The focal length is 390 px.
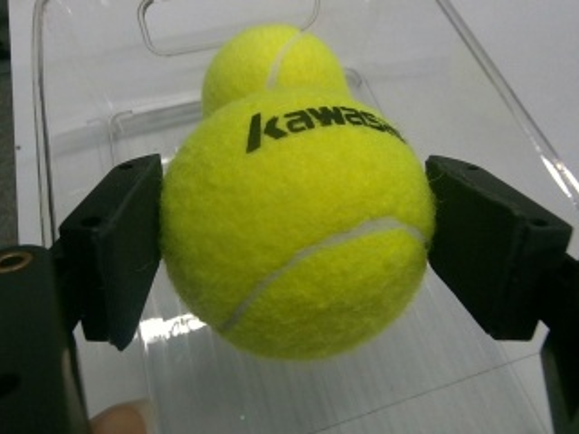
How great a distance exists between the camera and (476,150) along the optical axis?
0.222 meters

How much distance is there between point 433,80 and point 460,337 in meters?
0.153

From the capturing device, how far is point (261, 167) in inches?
2.60

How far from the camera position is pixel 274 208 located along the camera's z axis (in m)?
0.065

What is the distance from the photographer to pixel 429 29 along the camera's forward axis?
0.265 meters

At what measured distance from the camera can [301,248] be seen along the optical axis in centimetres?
6.5

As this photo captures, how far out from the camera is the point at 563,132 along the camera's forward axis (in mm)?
233

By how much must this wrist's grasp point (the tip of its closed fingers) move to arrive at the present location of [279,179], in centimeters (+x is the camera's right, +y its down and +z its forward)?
(0.0, -0.2, -4.3)

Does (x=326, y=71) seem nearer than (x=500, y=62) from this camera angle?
Yes

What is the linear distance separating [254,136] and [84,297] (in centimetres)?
4.4

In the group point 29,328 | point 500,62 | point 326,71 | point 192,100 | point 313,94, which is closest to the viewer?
point 29,328

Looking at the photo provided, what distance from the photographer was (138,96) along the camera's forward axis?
22.3cm

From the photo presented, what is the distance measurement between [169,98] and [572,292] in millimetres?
210

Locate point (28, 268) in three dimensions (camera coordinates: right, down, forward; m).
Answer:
(-0.046, 0.009, 0.066)

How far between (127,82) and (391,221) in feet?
0.690

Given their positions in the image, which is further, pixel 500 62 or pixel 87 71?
pixel 500 62

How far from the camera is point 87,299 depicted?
71 millimetres

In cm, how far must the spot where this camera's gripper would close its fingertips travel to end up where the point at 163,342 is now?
9.5

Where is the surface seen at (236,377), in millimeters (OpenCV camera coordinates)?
(-22, 66, 160)

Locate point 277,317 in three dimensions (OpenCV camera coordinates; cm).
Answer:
(-0.2, 1.8, 6.9)

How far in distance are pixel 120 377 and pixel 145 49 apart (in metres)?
0.191

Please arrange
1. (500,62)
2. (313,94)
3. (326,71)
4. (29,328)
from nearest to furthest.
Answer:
1. (29,328)
2. (313,94)
3. (326,71)
4. (500,62)

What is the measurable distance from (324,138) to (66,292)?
5.5 cm

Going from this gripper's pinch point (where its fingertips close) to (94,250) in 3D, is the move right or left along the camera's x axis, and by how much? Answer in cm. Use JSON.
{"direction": "left", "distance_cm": 3.3}

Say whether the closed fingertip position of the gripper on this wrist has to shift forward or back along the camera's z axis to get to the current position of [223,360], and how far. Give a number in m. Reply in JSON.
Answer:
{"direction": "forward", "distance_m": 0.054}

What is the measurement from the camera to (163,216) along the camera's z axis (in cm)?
8.0

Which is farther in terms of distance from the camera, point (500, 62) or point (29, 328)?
point (500, 62)
